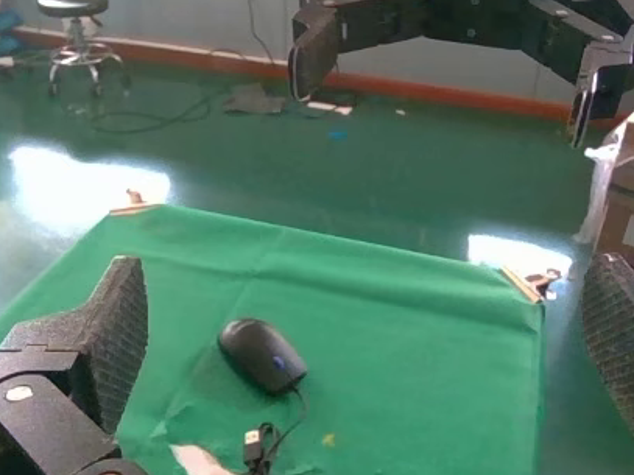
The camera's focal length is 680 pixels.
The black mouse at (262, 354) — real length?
3.8 in.
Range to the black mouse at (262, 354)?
26.1 in.
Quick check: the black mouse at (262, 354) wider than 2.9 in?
No.
